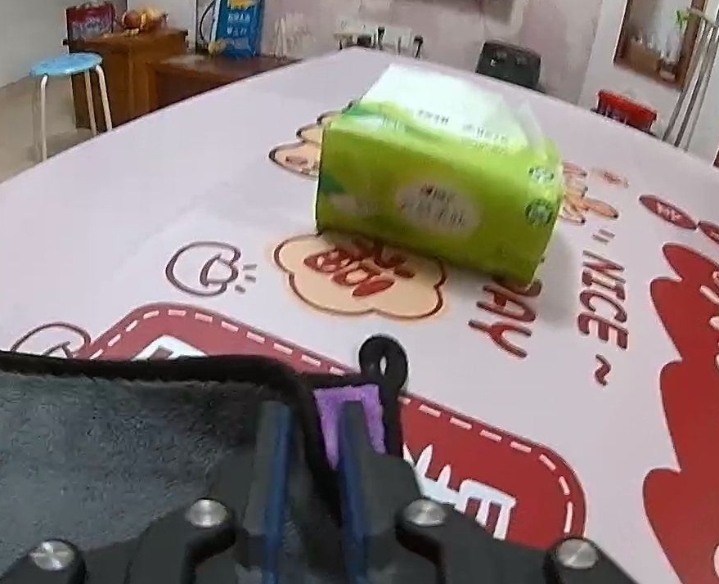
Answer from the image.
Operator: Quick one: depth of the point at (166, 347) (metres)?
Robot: Approximately 0.20 metres.
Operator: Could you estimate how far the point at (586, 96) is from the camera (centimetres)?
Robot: Roughly 164 centimetres from the viewpoint.
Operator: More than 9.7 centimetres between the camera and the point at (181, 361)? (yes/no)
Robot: yes
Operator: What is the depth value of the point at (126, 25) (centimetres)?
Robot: The depth is 195 centimetres.
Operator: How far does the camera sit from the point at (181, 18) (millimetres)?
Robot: The depth is 2094 millimetres.
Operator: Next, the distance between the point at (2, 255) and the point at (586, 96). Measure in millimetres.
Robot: Approximately 1901 millimetres.
